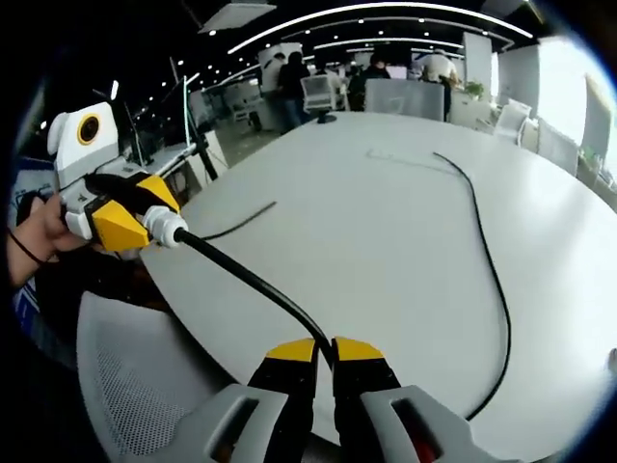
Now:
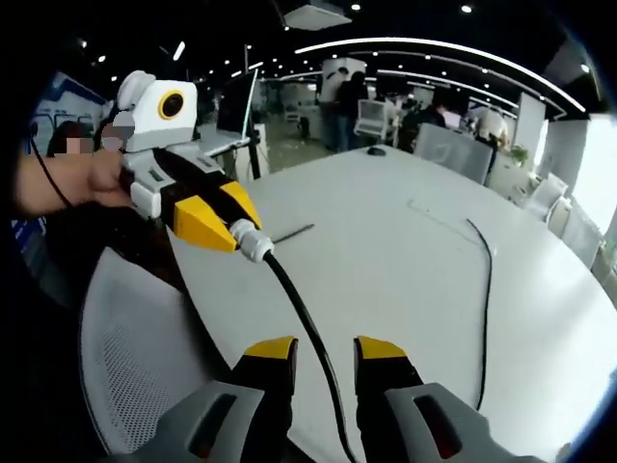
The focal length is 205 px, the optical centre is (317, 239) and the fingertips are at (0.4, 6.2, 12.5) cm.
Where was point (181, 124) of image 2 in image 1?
[103, 144]
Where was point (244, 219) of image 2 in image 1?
[155, 205]
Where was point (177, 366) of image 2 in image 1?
[180, 386]
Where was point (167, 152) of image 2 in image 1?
[95, 175]
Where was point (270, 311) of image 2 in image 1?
[249, 302]
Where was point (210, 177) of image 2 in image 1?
[130, 180]
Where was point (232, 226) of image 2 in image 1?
[144, 217]
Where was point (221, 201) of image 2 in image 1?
[135, 197]
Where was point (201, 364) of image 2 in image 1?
[202, 378]
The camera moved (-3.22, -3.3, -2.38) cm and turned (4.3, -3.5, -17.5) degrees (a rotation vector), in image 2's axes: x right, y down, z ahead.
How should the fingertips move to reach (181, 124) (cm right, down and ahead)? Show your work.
In image 1: (103, 144)
Lens distortion: too large to triangulate
Estimated depth ≈ 14.0 cm
Right of the camera ≈ -13.0 cm
Down from the camera ≈ -11.0 cm
Offset = (right, down, depth) - fingertips = (-13.0, -11.0, 14.0) - (0.4, 6.2, 12.5) = (-13.4, -17.2, 1.5) cm
Is that point where the fingertips would close? no
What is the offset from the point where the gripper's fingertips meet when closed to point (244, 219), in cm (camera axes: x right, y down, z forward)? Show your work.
In image 1: (155, 205)
Lens distortion: too large to triangulate
Estimated depth ≈ 13.8 cm
Right of the camera ≈ -5.2 cm
Down from the camera ≈ -1.4 cm
Offset = (right, down, depth) - fingertips = (-5.2, -1.4, 13.8) - (0.4, 6.2, 12.5) = (-5.6, -7.6, 1.3) cm
Is that point where the fingertips would close? no
